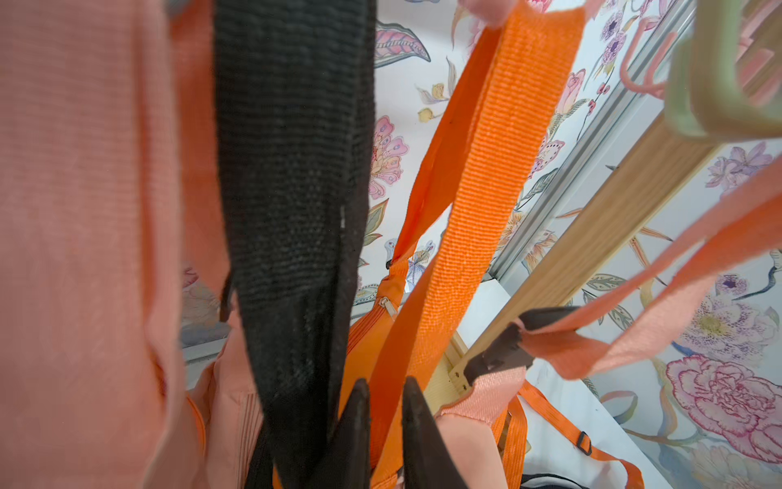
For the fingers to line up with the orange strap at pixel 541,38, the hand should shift 4.5 centimeters right.
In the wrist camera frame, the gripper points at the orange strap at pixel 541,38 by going up.
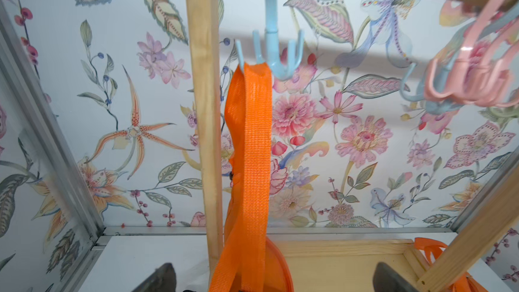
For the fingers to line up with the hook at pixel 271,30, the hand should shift 0.3 centimeters left.
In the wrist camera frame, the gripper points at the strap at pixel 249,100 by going up.
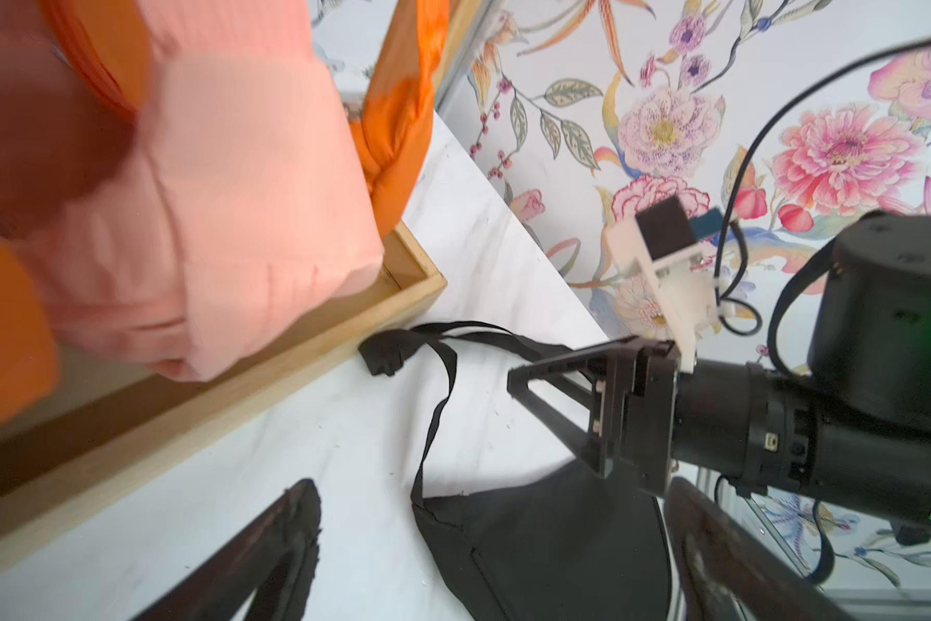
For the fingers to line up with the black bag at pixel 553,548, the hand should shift 5.2 centimeters right.
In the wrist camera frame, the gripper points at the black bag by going down.
